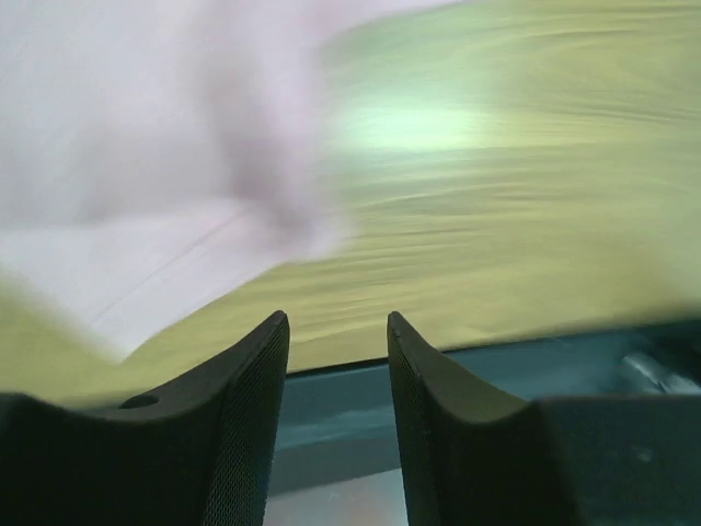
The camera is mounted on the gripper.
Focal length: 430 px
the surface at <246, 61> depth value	17 cm
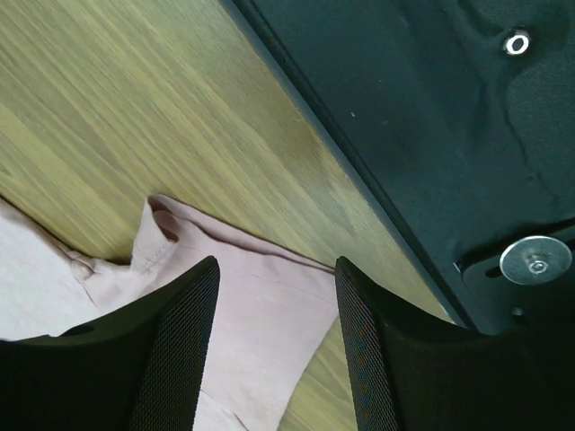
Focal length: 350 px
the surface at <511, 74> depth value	14 cm
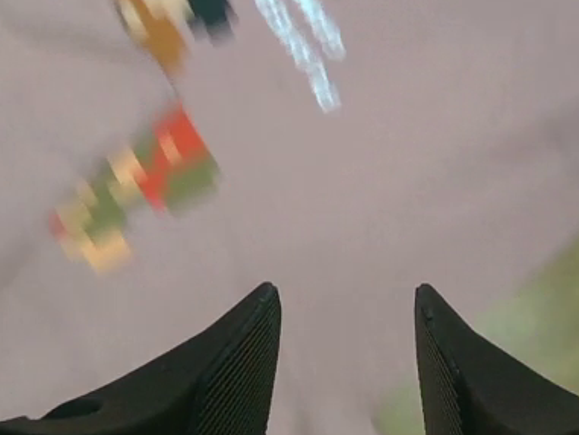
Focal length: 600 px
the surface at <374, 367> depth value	34 cm
